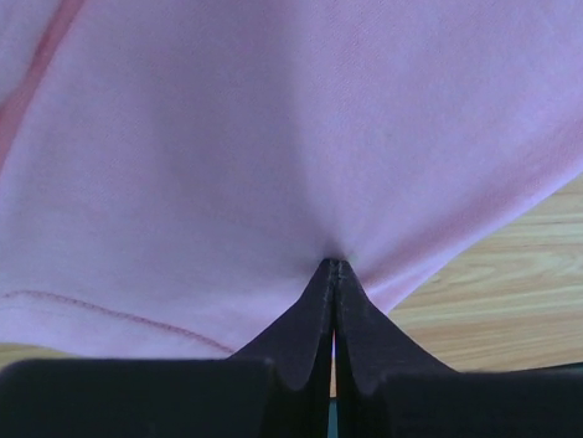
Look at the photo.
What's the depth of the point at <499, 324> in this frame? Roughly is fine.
19 centimetres

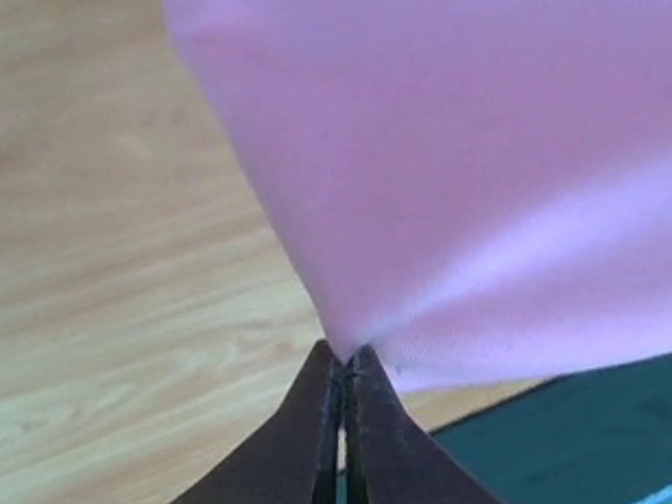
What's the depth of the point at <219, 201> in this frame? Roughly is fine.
26 centimetres

